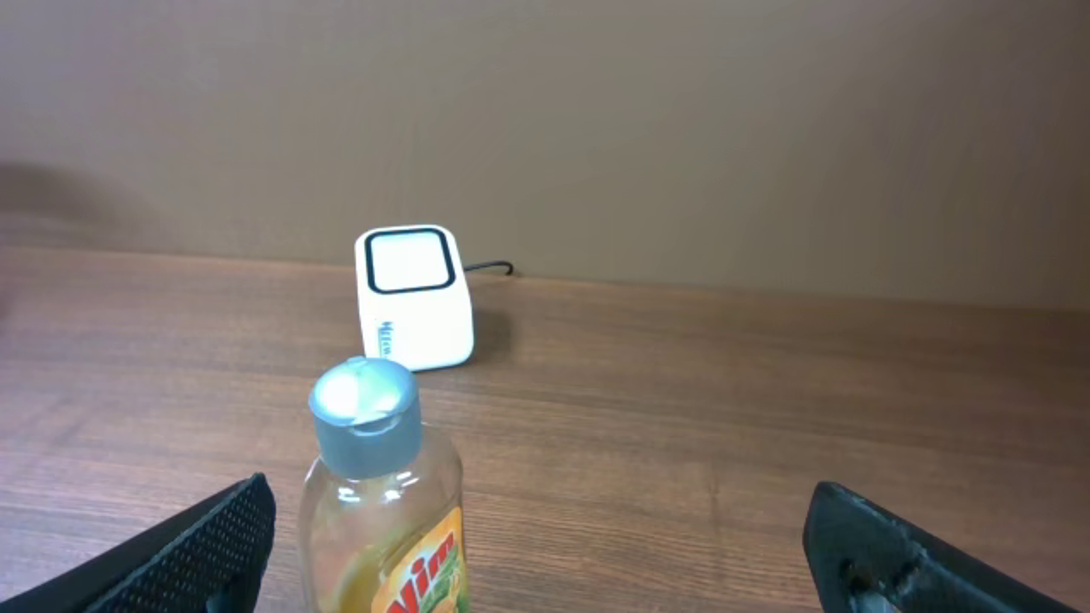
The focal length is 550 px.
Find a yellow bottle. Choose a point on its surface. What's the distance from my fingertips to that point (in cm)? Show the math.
Where the fingertips would meet: at (538, 508), depth ~ 9.5 cm
Yellow bottle: at (380, 513), depth ~ 16.2 cm
Forward = object depth - fingertip depth = 16.2 - 9.5 = 6.7 cm
Right of the fingertips ~ -4.7 cm
Down from the fingertips ~ 2.7 cm
Straight-line distance = sqrt(forward**2 + right**2 + down**2) = sqrt(6.7**2 + (-4.7)**2 + 2.7**2) = 8.6 cm
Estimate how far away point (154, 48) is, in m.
0.58
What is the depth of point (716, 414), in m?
0.41
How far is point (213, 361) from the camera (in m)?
0.47
